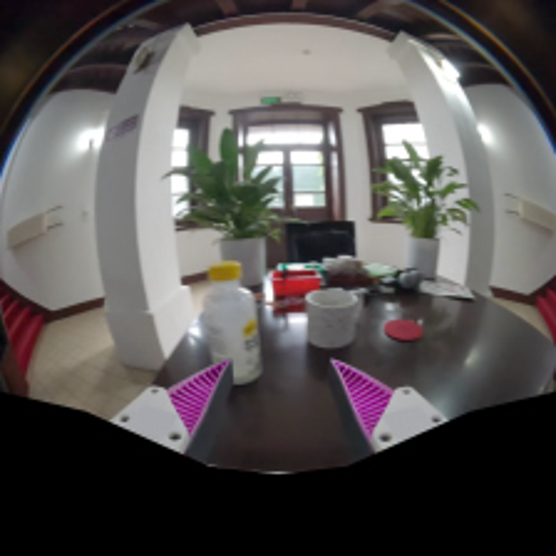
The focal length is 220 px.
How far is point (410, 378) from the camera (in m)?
0.25
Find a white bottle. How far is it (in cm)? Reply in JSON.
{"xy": [234, 326], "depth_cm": 25.4}
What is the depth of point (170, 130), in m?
1.19
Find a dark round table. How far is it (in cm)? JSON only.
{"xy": [299, 398], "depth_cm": 24.9}
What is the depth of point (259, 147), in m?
0.59
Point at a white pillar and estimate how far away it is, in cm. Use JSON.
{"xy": [150, 199], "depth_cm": 114.4}
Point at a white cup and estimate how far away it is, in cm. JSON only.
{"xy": [331, 316], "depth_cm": 34.3}
